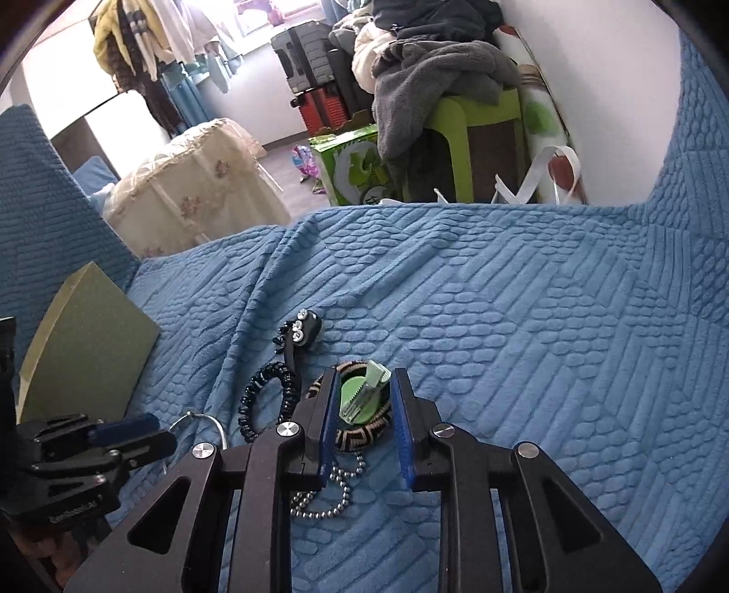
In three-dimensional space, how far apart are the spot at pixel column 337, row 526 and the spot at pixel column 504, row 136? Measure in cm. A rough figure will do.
I get 67 cm.
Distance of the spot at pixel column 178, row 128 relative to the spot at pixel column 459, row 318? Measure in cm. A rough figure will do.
Straight line: 196 cm.
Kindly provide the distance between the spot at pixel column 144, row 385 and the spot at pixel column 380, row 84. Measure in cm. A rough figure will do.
About 67 cm, straight-line.
